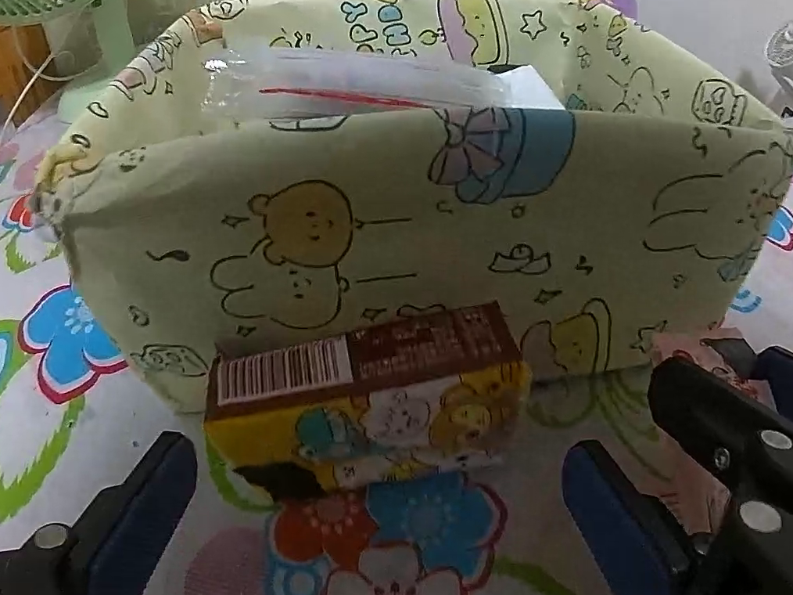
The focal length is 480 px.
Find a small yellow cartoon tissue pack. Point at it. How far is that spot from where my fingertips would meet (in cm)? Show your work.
Where the fingertips would meet: at (375, 429), depth ≈ 13.1 cm
Small yellow cartoon tissue pack: at (371, 405), depth ≈ 10.0 cm
Forward = object depth − fingertip depth = 10.0 − 13.1 = -3.1 cm
Right of the fingertips ≈ -0.1 cm
Down from the fingertips ≈ -1.3 cm
Straight-line distance = √(forward² + right² + down²) = √((-3.1)² + (-0.1)² + (-1.3)²) = 3.4 cm
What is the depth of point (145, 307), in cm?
10.3
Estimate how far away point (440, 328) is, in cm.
10.8
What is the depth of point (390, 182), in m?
0.087
